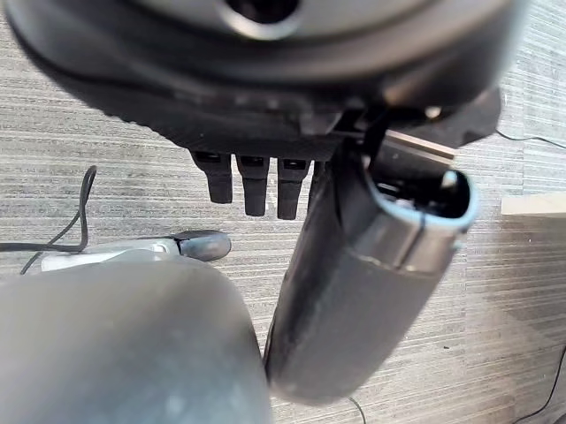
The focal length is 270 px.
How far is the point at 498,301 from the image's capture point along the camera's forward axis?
85.9cm

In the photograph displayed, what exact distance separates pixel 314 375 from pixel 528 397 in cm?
126.1

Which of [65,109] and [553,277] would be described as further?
[553,277]

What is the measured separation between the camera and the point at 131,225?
0.570 metres

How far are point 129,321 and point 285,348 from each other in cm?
6.5

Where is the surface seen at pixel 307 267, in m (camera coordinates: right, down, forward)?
(0.003, 0.011, 0.064)

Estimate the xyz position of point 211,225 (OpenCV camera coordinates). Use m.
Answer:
(-0.190, 0.006, 0.616)

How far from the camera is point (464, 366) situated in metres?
0.815

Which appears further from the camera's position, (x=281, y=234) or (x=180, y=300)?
(x=281, y=234)

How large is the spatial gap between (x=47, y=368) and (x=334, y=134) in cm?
11.1

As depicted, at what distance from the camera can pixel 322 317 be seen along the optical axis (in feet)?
0.210

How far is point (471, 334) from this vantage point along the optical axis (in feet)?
2.705

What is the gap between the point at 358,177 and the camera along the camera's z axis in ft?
0.175

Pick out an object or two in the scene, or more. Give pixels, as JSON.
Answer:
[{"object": "thin black cord", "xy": [84, 225]}, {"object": "desk", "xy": [535, 205]}]

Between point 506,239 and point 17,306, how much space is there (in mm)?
1116

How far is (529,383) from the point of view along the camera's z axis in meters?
0.892

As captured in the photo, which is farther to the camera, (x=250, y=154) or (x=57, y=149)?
(x=57, y=149)

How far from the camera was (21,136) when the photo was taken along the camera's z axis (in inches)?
20.64
